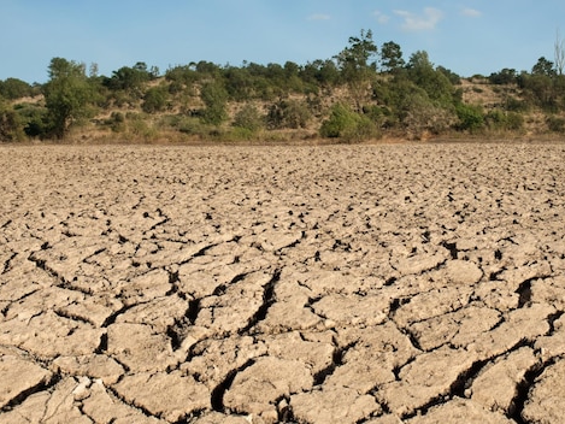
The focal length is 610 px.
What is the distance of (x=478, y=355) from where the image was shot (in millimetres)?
2638

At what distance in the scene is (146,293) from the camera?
11.3 feet

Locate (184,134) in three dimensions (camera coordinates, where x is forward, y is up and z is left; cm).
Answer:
(1696, 218, 273)

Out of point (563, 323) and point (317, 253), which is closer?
point (563, 323)

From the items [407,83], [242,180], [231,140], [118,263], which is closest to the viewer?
[118,263]

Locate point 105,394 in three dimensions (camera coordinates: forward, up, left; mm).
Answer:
(2355, -711, 690)

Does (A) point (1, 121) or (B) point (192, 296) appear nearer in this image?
(B) point (192, 296)

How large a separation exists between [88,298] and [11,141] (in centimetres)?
1535

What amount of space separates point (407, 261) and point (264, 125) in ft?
63.1

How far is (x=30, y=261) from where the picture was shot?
4.08m

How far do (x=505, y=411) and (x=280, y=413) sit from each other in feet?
2.73

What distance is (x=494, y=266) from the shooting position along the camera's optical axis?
3.78m

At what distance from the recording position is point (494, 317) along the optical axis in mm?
3014

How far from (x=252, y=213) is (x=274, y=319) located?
2.61 m

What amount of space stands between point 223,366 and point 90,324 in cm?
83

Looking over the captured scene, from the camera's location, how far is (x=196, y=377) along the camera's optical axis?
97.9 inches

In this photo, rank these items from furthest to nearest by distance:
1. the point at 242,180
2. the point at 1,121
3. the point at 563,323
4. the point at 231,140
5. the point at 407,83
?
1. the point at 407,83
2. the point at 1,121
3. the point at 231,140
4. the point at 242,180
5. the point at 563,323

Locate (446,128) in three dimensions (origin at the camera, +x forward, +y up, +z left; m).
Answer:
(17.02, 2.34, -4.57)

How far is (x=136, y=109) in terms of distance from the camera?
29101 mm

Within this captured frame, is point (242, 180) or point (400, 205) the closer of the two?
point (400, 205)

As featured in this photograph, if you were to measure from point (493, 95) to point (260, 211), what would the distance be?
102ft

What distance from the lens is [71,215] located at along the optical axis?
5.65m

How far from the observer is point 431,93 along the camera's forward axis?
26773mm
